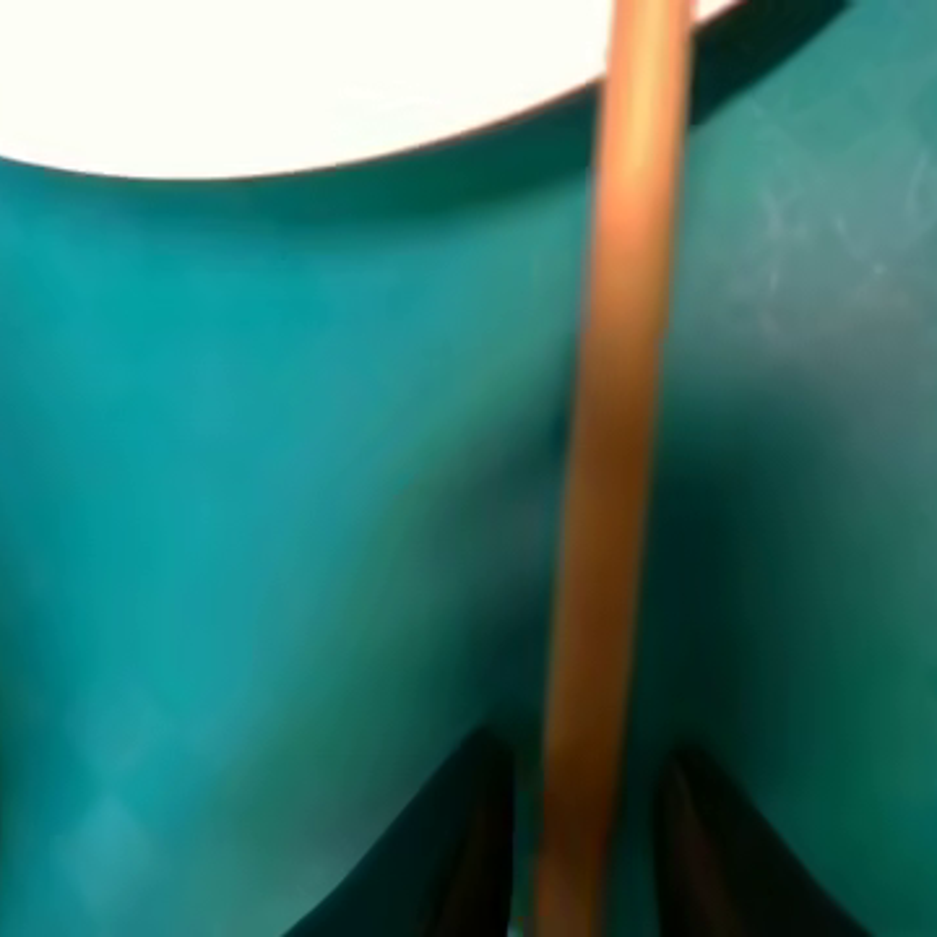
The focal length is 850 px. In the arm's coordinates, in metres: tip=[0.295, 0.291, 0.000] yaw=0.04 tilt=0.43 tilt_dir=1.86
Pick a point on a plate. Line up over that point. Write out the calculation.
Plate: pixel (149, 89)
Spot straight below the gripper: (576, 773)
Error right in the image ≈ -0.048 m
Error up in the image ≈ 0.077 m
Image right, in the arm's axes = (cos(yaw), sin(yaw)) = (cos(0.04), sin(0.04)) = (0.999, 0.040)
Image up, in the arm's axes = (-sin(yaw), cos(yaw)) = (-0.040, 0.999)
Move = error right · image right + error up · image up = -0.048 · (0.999, 0.040) + 0.077 · (-0.040, 0.999) = (-0.051, 0.075) m
New position = tip + move = (0.295, 0.291) + (-0.051, 0.075) = (0.244, 0.366) m
Distance to move = √((-0.051)² + 0.075²) = 0.091 m
Already lined up (within 0.02 m)? 0.091 ≥ 0.02, so no
